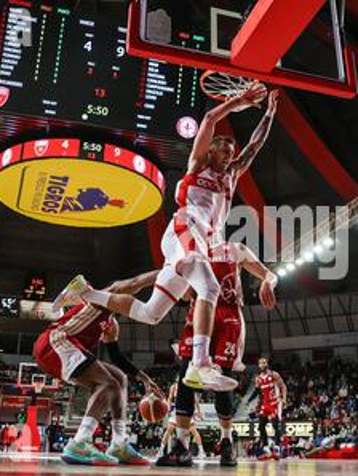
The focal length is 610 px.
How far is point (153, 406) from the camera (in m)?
5.465
